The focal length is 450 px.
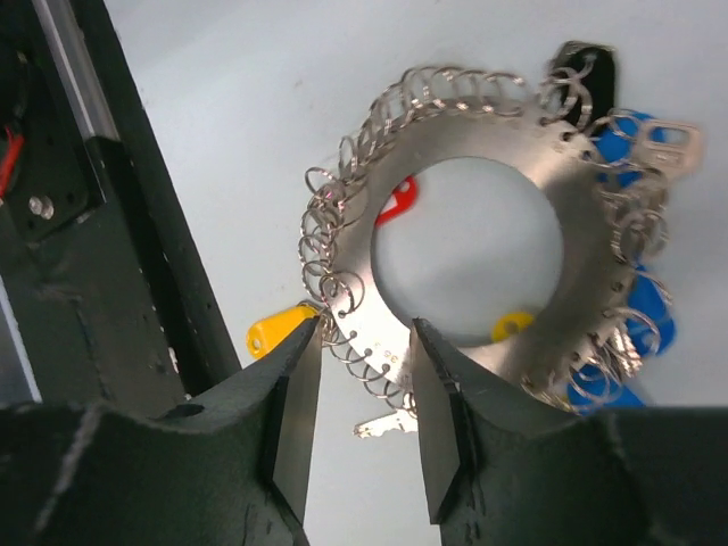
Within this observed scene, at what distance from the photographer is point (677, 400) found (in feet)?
0.624

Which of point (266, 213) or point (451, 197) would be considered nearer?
point (451, 197)

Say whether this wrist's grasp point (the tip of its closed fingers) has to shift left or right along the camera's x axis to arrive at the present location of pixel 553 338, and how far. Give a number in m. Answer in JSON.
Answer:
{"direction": "right", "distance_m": 0.082}

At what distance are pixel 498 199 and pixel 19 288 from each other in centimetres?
31.4

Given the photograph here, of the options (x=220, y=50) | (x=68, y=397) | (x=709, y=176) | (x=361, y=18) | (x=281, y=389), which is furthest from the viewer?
(x=68, y=397)

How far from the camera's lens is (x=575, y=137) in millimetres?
192

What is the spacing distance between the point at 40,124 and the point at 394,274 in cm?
24.4

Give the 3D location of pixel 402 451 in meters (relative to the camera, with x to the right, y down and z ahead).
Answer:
(0.017, 0.092, 0.233)

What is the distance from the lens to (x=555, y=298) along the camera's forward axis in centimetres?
19.6

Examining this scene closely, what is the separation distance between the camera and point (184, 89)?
255 millimetres

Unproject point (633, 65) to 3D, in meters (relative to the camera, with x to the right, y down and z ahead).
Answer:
(0.112, -0.089, 0.186)

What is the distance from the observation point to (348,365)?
23.3cm

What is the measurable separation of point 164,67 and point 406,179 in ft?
0.536

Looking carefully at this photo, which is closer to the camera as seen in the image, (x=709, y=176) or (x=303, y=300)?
(x=709, y=176)

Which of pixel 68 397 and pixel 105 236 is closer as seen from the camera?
pixel 105 236

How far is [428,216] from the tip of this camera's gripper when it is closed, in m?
0.086

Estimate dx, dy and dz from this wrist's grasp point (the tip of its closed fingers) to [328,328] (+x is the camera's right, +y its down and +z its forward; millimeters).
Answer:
(-20, 11, 84)

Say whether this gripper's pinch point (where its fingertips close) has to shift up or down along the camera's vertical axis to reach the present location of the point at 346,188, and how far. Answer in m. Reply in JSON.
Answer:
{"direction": "up", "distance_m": 0.060}

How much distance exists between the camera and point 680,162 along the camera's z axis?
0.601ft

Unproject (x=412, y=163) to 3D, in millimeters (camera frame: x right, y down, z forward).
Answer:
(21, -54, 215)

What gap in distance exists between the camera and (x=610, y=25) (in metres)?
0.187

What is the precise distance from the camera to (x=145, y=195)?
0.275 meters

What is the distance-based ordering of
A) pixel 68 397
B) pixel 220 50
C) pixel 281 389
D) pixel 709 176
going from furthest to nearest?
pixel 68 397
pixel 220 50
pixel 709 176
pixel 281 389

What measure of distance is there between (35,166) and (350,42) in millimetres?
218

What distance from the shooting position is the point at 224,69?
0.246m

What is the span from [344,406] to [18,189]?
25.6cm

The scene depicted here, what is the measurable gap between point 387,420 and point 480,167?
0.446ft
